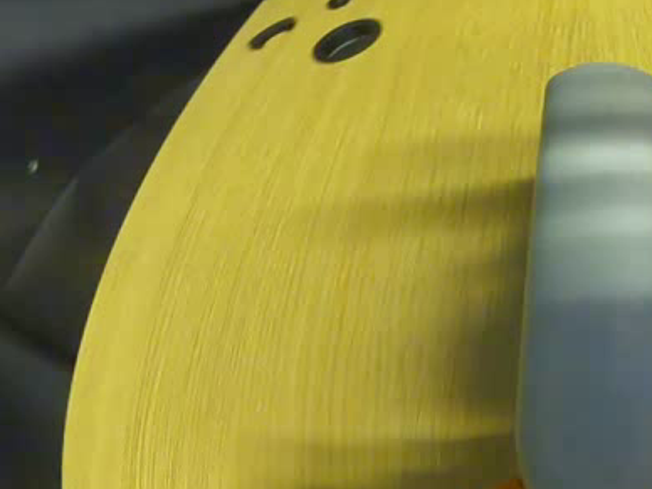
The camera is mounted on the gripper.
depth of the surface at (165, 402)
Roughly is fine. It's roughly 0.26 m from the lens.
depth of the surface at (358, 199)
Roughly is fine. It's roughly 0.27 m from the lens.
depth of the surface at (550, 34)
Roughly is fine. It's roughly 0.27 m from the lens.
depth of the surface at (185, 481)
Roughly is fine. It's roughly 0.23 m from the lens.
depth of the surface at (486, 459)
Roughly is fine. It's roughly 0.17 m from the lens.
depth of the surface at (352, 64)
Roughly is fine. It's roughly 0.34 m from the lens.
